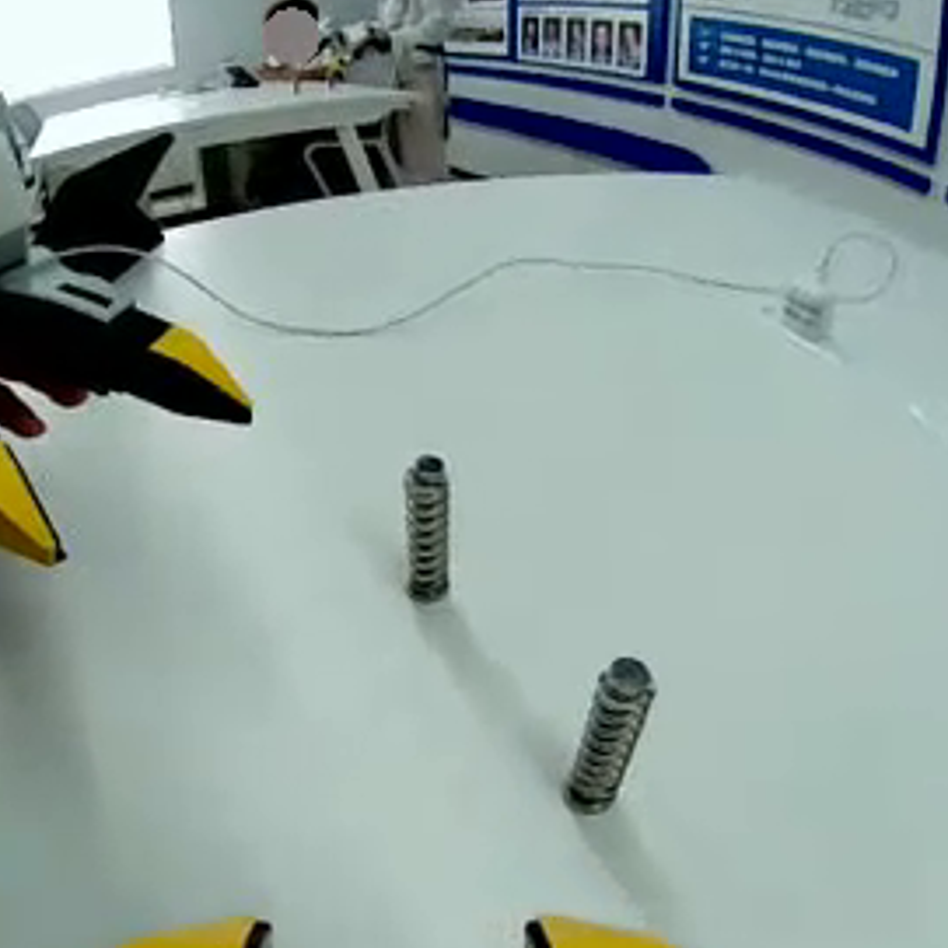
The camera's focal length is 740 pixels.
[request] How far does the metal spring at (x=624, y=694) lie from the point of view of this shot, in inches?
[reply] 7.0
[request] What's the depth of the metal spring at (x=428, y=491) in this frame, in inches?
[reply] 9.9
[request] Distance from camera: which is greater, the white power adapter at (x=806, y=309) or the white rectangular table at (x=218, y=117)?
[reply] white rectangular table
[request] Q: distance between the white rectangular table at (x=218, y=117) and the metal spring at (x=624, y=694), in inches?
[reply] 84.0
